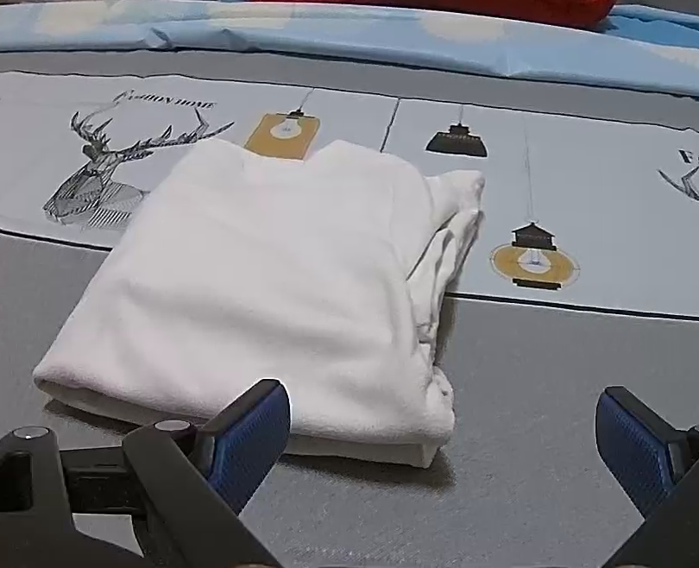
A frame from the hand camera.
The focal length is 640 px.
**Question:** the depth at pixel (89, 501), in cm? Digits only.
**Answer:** 8.6

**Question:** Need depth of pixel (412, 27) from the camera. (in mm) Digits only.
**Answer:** 813

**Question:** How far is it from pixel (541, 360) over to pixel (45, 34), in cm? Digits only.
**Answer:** 84.8

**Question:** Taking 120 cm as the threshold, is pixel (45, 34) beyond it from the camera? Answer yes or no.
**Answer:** no

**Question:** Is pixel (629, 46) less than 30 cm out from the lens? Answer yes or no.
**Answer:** no

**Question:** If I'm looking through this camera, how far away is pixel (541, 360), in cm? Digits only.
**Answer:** 38.2

